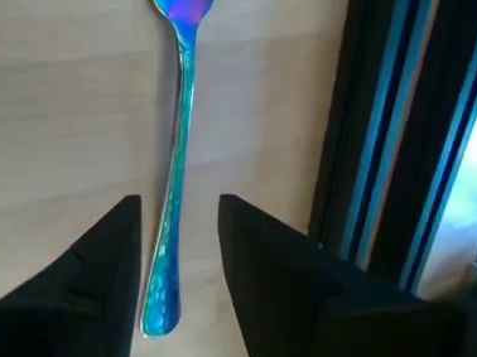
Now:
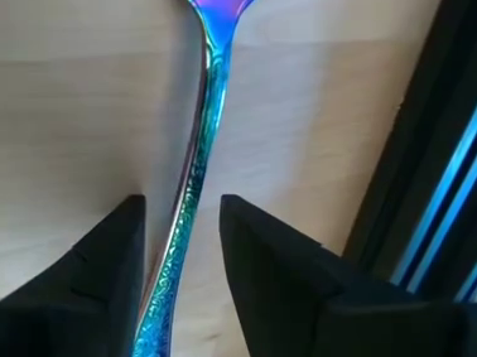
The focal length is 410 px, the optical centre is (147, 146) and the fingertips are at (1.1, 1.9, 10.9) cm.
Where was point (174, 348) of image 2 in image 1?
[183, 286]
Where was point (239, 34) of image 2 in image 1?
[200, 36]
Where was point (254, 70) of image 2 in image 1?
[214, 63]
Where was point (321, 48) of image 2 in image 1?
[263, 43]
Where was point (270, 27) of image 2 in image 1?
[223, 27]
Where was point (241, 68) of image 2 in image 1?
[205, 60]
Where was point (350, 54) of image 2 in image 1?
[286, 47]
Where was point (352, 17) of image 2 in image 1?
[282, 19]
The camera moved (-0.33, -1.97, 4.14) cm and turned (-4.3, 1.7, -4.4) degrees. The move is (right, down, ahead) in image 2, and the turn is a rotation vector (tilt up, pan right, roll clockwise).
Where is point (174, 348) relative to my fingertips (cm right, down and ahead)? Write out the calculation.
Same point in image 1: (183, 286)
Lens distortion: small
Corrected for the turn = (183, 286) rotated by (4.3, -1.7, 4.4) degrees = (161, 254)
Parallax in y = 254 − 348 = -94 px
Pixels from centre = 254 − 146 = 108 px
Depth = (focal length × move down − pixels from centre × move ahead) ÷ parallax = (410 × (-1.97) − 108 × 4.14) ÷ (-94) = (-807.7 − 447.12) ÷ (-94) = -1254.82 ÷ (-94) = 13.3 cm
Right of the camera = (x − centre x) × depth ÷ focal length = (174 − 147) × 13.3 ÷ 410 = 0.9 cm
Down from the camera = (y − centre y) × depth ÷ focal length = (348 − 146) × 13.3 ÷ 410 = 6.6 cm
Offset = (right, down, depth) − fingertips = (0.9, 6.6, 13.3) − (1.1, 1.9, 10.9) = (-0.2, 4.7, 2.4) cm
Between the fingers? no
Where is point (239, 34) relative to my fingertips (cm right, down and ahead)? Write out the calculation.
Same point in image 1: (200, 36)
Lens distortion: small
Corrected for the turn = (200, 36) rotated by (4.3, -1.7, 4.4) degrees = (198, 7)
Parallax in x = 198 − 239 = -41 px
Pixels from centre = 198 − 147 = 51 px
Depth = (focal length × move right − pixels from centre × move ahead) ÷ parallax = (410 × (-0.33) − 51 × 4.14) ÷ (-41) = (-135.3 − 211.14) ÷ (-41) = -346.44 ÷ (-41) = 8.4 cm
Right of the camera = (x − centre x) × depth ÷ focal length = (239 − 147) × 8.4 ÷ 410 = 1.9 cm
Down from the camera = (y − centre y) × depth ÷ focal length = (34 − 146) × 8.4 ÷ 410 = -2.3 cm
Offset = (right, down, depth) − fingertips = (1.9, -2.3, 8.4) − (1.1, 1.9, 10.9) = (0.8, -4.2, -2.5) cm
Between the fingers? no
